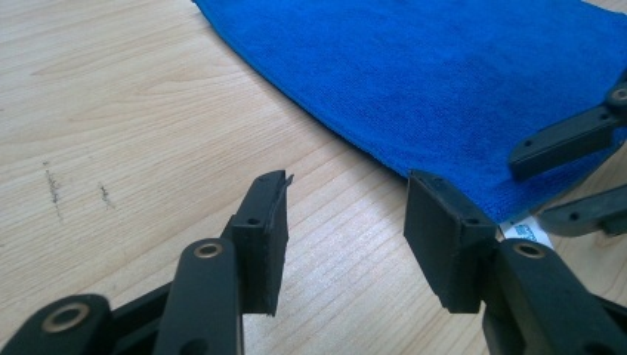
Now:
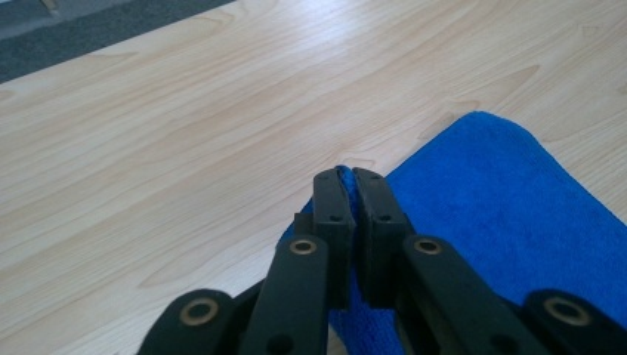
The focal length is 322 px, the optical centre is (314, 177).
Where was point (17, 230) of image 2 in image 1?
out of view
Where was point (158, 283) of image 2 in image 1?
[50, 73]
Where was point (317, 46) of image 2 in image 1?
out of view
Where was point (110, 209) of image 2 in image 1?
[15, 35]
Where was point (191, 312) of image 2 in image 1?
on the gripper
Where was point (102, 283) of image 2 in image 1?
out of view
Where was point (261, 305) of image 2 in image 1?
on the gripper
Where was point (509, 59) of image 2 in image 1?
out of view
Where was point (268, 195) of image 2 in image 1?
[155, 27]
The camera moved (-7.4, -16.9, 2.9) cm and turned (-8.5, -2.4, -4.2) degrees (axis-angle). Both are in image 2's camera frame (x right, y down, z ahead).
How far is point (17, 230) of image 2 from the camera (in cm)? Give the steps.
Match in image 1: out of view, so can't triangulate
Estimated depth ≈ 18.3 cm
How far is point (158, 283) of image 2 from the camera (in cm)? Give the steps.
Match in image 1: (50, 73)
Lens distortion: small
Without the rotation = (50, 73) rotated by (8.5, 2.4, 4.2) degrees = (66, 2)
Parallax in y = 2 − 283 = -281 px
Pixels from centre = 2 − 177 = -175 px
Depth = (focal length × move down − pixels from centre × move ahead) / parallax = (322 × (-16.9) − (-175) × 2.9) / (-281) = (-5441.8 − (-507.5)) / (-281) = -4934.3 / (-281) = 17.6 cm
